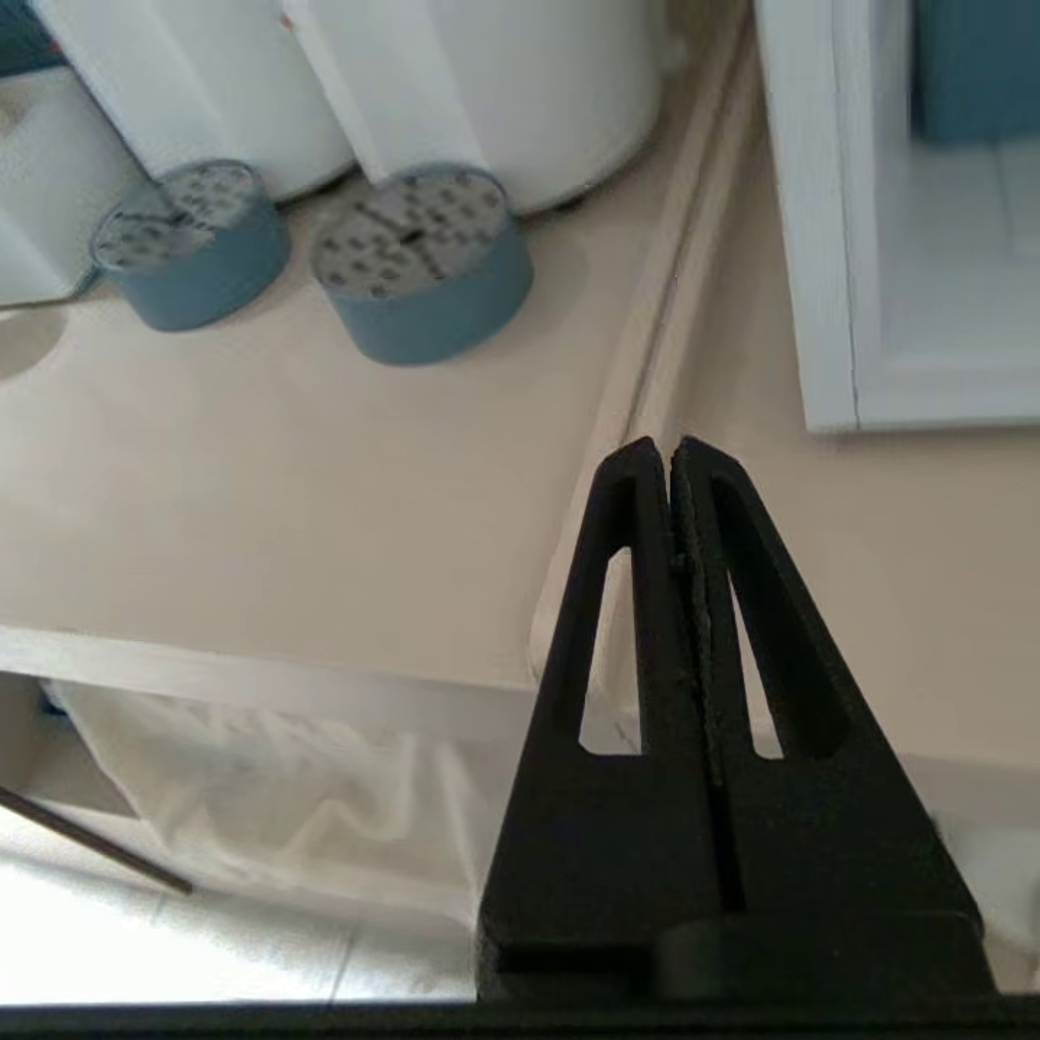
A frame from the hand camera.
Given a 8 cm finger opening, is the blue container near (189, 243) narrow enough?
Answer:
No
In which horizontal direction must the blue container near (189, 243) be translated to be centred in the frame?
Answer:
Right
